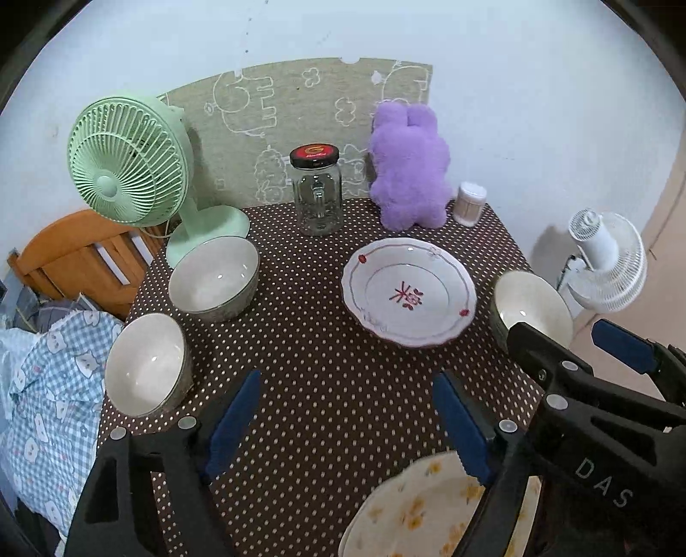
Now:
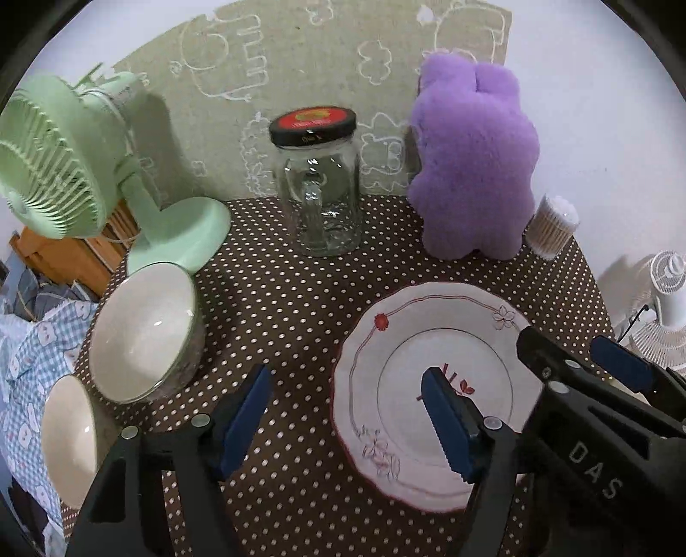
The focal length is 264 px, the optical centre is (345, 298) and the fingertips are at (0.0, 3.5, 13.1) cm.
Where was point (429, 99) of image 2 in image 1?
[379, 134]
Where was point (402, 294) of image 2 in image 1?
[372, 245]
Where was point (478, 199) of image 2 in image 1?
[414, 192]
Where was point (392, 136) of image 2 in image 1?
[356, 159]
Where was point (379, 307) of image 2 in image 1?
[360, 251]
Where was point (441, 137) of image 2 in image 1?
[388, 157]
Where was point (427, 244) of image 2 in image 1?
[385, 223]
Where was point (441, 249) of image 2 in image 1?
[394, 225]
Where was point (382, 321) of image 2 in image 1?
[362, 258]
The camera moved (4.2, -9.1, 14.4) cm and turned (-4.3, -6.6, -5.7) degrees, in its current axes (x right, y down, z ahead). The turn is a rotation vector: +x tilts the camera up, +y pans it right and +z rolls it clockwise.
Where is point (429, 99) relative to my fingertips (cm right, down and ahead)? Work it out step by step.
Match in image 1: (379, 134)
Lens distortion: too large to triangulate
Depth ≈ 18.0 cm
Right of the camera ≈ 7.6 cm
Down from the camera ≈ -18.1 cm
From the fingertips = (right, down, depth) - fingertips = (7.6, -18.1, 18.0) - (0.0, 3.5, 13.1) = (7.6, -21.6, 4.9) cm
Between the fingers? no
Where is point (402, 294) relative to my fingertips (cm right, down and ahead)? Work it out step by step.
Match in image 1: (372, 245)
Lens distortion: small
With the camera's turn undone = (372, 245) rotated by (4.3, 6.6, 5.7) degrees = (410, 227)
Shift in y = 227 - 294 = -67 px
Pixels from centre = 227 - 298 = -71 px
Depth = (focal length × move down - pixels from centre × move ahead) / shift = (264 × (-9.1) - (-71) × 14.4) / (-67) = (-2402.4 - (-1022.4)) / (-67) = -1380 / (-67) = 20.6 cm
Right of the camera = (x - centre x) × depth / focal length = (402 - 345) × 20.6 / 264 = 4.4 cm
Down from the camera = (y - centre y) × depth / focal length = (294 - 298) × 20.6 / 264 = -0.3 cm
From the fingertips = (right, down, depth) - fingertips = (4.4, -0.3, 20.6) - (0.0, 3.5, 13.1) = (4.4, -3.8, 7.5) cm
Between the fingers? no
